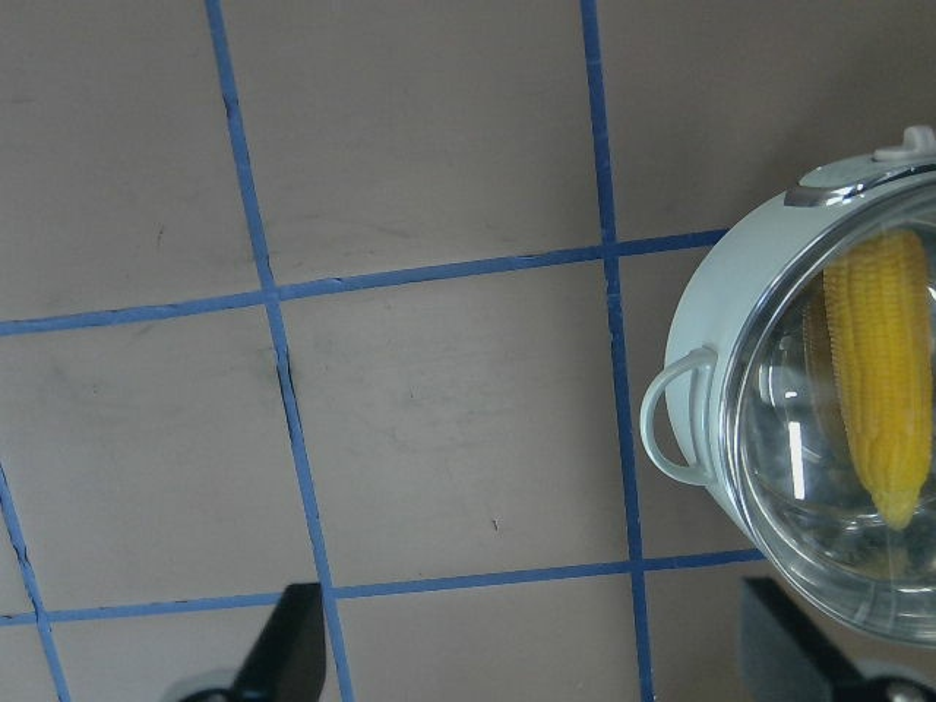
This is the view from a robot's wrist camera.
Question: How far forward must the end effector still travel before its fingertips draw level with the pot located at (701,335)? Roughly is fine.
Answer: 0.22 metres.

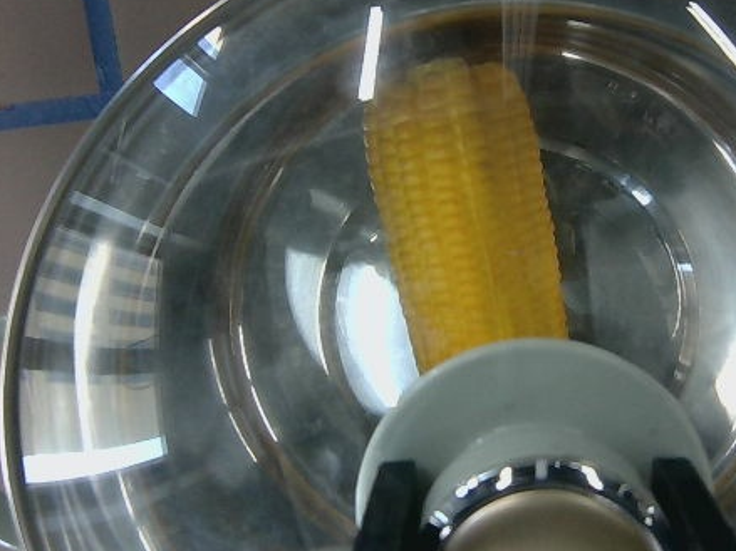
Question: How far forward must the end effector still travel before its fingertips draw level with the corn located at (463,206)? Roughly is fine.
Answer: 0.06 metres.

